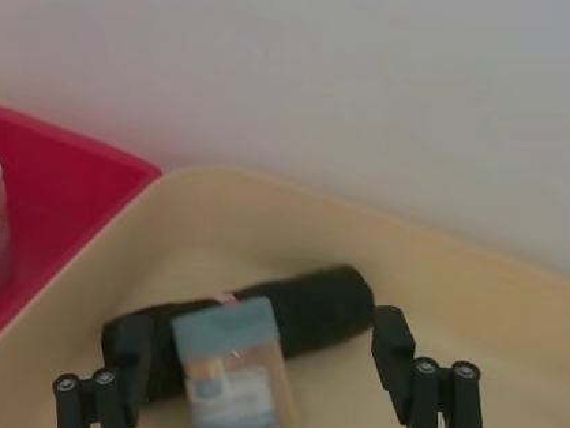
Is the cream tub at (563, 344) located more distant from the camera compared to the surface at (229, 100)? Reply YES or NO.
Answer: NO
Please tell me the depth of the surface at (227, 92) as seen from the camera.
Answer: ~38.8 centimeters
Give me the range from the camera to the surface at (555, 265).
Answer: ~36.9 centimeters
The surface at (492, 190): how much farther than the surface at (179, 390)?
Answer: ~8.8 centimeters
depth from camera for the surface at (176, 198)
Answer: ~34.4 centimeters
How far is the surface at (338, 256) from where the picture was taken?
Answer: ~34.7 centimeters
